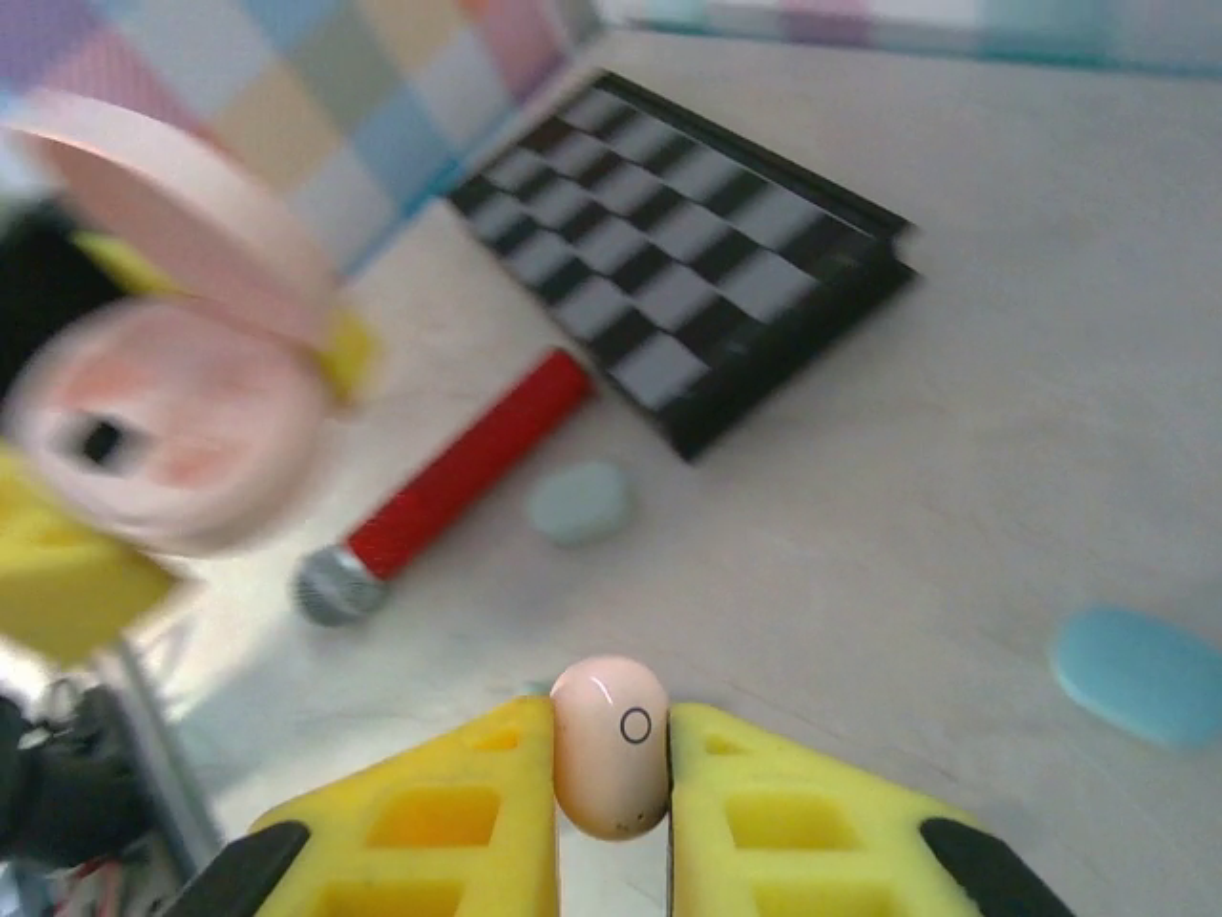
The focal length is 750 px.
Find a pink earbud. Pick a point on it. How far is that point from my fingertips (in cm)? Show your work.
Where the fingertips would meet: at (614, 744), depth ≈ 9.3 cm
Pink earbud: at (610, 742), depth ≈ 8.3 cm
Forward = object depth - fingertip depth = 8.3 - 9.3 = -1.0 cm
Right of the fingertips ≈ -0.1 cm
Down from the fingertips ≈ -0.4 cm
Total distance = sqrt(forward^2 + right^2 + down^2) = sqrt((-1.0)^2 + (-0.1)^2 + (-0.4)^2) = 1.1 cm
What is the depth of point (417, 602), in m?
0.468
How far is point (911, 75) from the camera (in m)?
0.543
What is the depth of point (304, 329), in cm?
11.5
